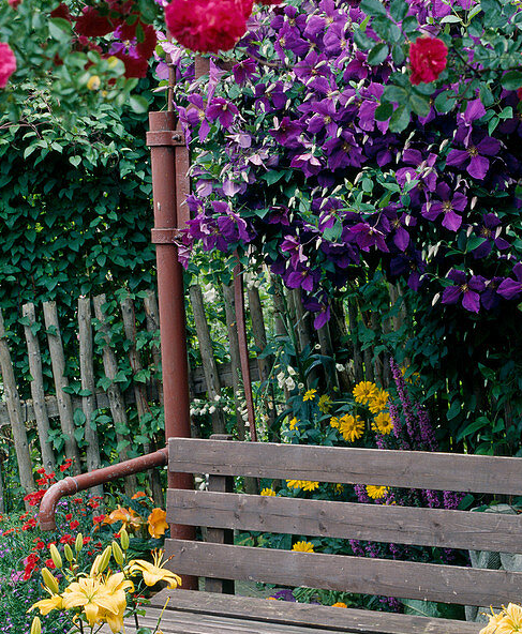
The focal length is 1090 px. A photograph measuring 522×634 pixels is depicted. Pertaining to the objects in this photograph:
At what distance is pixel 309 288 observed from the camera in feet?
13.3

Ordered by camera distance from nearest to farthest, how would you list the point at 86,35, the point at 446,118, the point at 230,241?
the point at 86,35 < the point at 446,118 < the point at 230,241

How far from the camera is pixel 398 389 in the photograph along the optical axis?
4.37m

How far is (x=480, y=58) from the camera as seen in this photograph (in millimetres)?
2322

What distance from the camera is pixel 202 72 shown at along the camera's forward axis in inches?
157

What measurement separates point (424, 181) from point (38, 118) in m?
2.24

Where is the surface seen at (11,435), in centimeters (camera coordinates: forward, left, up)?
(491, 114, -54)

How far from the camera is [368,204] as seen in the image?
3614 millimetres

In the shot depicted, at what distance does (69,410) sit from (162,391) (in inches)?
17.1

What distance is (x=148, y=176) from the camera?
5.34 m

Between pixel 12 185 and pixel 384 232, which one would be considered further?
pixel 12 185

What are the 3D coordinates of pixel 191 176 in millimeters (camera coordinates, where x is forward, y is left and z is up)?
(4203, 269, 540)

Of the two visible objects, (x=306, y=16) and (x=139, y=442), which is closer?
(x=306, y=16)

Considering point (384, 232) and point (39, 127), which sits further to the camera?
point (39, 127)

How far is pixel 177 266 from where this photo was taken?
4.42 metres

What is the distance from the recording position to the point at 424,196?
354cm

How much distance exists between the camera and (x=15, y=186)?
524 centimetres

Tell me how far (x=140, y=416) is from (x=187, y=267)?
0.77m

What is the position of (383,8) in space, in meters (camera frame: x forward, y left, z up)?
(2.16, -0.24, 0.60)

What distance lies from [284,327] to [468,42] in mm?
2385

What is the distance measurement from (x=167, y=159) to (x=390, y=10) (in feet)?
7.52

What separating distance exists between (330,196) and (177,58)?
33.7 inches

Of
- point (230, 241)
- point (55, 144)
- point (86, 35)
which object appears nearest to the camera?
point (86, 35)
